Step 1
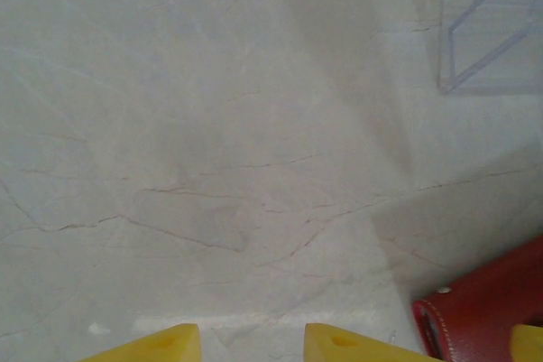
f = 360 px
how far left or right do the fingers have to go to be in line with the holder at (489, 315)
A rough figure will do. 12 centimetres right
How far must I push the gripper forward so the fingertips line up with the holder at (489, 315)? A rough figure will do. 7 centimetres
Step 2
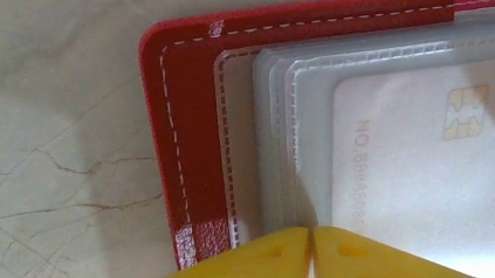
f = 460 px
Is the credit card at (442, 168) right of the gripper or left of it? right
